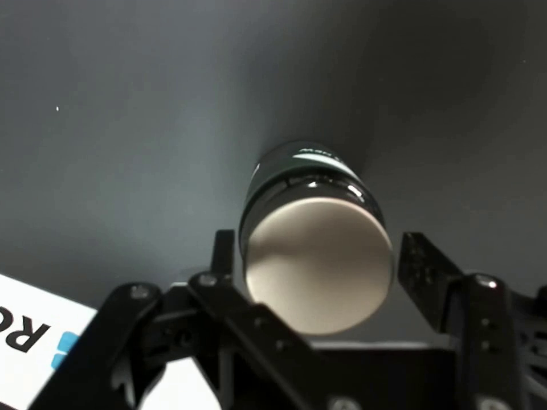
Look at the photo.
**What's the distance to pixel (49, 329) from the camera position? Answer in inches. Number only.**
10.2

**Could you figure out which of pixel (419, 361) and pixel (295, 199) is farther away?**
pixel (295, 199)

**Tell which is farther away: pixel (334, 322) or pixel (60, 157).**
pixel (60, 157)

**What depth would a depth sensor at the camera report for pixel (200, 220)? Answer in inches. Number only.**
10.7

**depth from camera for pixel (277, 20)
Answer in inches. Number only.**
9.3

